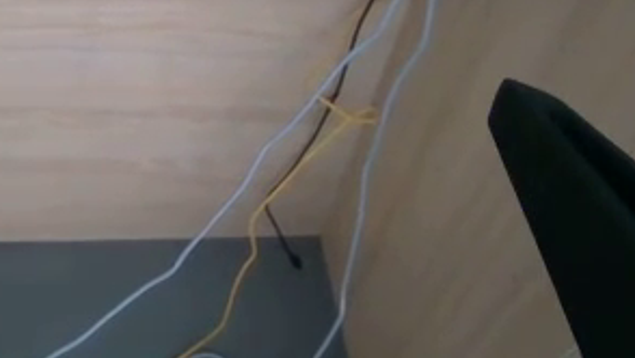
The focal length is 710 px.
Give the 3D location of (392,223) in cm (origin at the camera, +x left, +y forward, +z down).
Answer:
(-8.9, 98.2, 5.9)

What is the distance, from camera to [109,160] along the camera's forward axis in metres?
1.014

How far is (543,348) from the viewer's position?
0.713m

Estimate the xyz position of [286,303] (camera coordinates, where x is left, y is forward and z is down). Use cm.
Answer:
(5.7, 116.2, 19.9)

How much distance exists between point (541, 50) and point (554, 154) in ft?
1.962

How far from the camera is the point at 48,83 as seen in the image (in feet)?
2.873

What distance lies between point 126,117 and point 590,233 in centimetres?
89.8

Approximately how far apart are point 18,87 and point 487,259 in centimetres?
59.2

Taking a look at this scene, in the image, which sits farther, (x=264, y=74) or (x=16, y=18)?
(x=264, y=74)

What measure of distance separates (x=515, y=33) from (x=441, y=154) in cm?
18.2

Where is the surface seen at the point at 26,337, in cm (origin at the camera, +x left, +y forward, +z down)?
(43.6, 102.9, 24.3)

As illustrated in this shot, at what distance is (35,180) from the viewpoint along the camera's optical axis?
1011 mm

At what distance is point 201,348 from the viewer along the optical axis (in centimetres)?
108.9

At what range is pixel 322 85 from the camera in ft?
3.164

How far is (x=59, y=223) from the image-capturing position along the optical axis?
110.1 centimetres

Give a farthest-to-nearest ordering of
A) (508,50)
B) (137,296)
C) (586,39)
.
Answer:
(137,296), (508,50), (586,39)

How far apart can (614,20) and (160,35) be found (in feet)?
1.609

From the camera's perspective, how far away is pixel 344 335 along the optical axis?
1.152m

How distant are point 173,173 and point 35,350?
33.4 centimetres

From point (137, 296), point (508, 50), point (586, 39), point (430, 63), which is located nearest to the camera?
point (586, 39)

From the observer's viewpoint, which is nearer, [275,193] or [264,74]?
[264,74]

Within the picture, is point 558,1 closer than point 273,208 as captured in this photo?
Yes

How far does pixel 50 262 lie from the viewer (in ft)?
3.619
